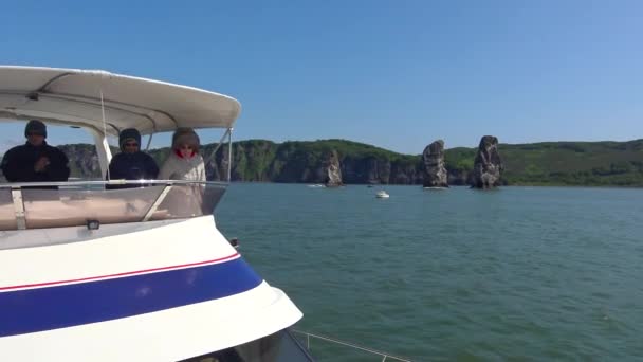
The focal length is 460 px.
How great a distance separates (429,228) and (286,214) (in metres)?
17.7

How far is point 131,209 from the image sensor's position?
404 cm

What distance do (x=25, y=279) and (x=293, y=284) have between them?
529 inches

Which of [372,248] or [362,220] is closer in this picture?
[372,248]

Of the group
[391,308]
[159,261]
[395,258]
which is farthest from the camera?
[395,258]

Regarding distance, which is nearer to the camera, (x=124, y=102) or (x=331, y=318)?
(x=124, y=102)

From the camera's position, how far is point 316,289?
15.3 m

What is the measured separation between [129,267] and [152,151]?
143 inches

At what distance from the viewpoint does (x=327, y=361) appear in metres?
9.06

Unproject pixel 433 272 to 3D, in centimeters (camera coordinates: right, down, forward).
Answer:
(459, 376, 1884)

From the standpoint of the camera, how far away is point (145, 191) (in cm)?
406

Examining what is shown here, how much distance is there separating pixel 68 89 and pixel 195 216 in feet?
6.27

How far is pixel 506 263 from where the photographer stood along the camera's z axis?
72.2 ft

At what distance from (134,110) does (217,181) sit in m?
1.73

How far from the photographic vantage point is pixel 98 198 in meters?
3.86

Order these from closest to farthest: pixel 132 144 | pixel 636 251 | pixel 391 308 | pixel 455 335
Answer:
pixel 132 144, pixel 455 335, pixel 391 308, pixel 636 251

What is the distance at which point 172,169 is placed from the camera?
5.09m

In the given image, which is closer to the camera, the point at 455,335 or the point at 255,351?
the point at 255,351

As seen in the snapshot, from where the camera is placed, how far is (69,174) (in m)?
5.00

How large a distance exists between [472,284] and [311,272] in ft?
20.1

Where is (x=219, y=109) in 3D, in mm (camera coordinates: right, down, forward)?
(-1139, -796, 5113)

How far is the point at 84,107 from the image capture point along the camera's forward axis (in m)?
5.70

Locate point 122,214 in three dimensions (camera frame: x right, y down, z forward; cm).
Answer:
(-173, 29, 397)
